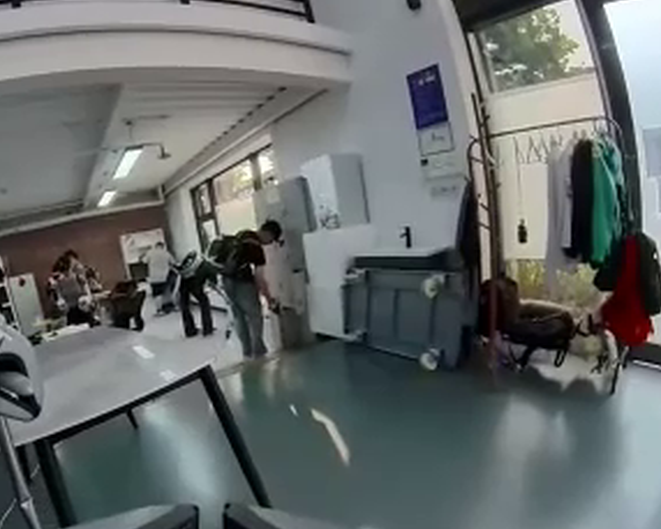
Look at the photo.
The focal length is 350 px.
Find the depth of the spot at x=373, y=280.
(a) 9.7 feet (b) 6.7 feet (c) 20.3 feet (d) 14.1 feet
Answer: a
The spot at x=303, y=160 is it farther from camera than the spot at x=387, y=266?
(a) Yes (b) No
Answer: a
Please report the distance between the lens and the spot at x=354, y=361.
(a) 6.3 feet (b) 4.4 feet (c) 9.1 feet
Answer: c
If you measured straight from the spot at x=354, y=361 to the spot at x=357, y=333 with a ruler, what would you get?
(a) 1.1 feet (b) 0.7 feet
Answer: a
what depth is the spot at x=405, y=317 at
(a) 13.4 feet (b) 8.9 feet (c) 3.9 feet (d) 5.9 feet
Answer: b
